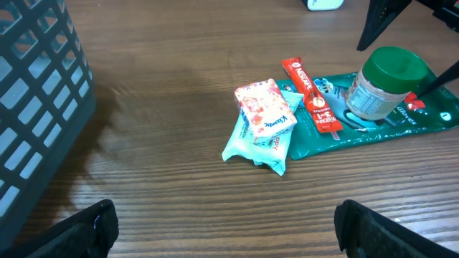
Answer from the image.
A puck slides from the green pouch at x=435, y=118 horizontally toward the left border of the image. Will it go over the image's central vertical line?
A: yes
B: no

A: yes

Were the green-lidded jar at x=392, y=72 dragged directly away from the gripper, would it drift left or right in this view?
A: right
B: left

A: right

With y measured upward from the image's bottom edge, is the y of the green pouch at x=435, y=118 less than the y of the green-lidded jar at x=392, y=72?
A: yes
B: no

A: yes

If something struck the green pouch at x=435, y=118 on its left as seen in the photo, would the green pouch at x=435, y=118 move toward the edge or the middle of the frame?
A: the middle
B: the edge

B: the edge

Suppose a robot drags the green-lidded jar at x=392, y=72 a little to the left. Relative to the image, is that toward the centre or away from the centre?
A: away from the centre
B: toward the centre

B: toward the centre

